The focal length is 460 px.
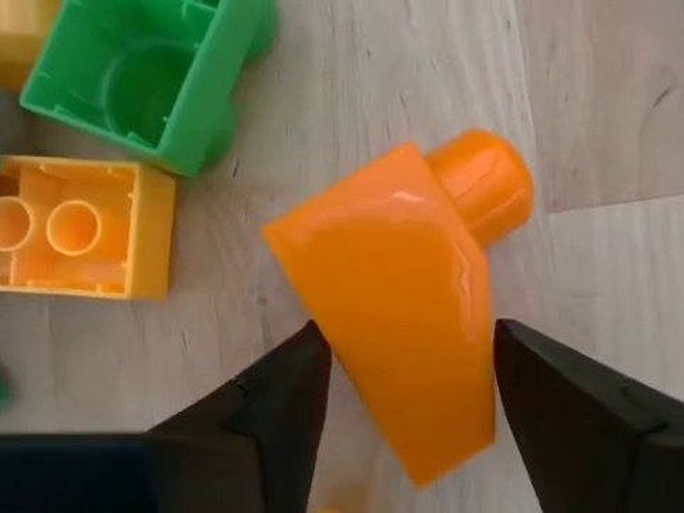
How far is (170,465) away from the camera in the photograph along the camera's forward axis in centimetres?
3.8

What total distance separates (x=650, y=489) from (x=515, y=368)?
37mm

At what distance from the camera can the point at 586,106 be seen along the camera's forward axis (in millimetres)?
123

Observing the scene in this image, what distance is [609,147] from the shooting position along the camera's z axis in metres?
0.121

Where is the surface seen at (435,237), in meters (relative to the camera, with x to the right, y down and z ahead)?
(0.019, -0.004, 0.091)

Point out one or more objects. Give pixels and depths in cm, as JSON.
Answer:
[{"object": "orange block", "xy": [399, 308], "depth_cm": 9.3}, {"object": "knob", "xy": [485, 178], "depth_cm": 9.8}]

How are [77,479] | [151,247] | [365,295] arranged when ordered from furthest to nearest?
[151,247] → [365,295] → [77,479]

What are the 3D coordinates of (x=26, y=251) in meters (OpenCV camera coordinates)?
(-0.072, -0.001, 0.108)

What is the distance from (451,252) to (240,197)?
0.064 metres

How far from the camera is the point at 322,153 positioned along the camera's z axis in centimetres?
12.7

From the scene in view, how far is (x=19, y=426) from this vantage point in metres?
0.127

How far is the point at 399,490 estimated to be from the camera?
11.9cm

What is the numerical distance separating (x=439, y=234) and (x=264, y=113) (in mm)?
66

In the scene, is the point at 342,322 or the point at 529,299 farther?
the point at 529,299

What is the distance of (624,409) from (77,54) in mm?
125

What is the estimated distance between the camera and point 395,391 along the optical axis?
3.79 inches

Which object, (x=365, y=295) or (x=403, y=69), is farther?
(x=403, y=69)

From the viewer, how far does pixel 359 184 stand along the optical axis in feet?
0.302
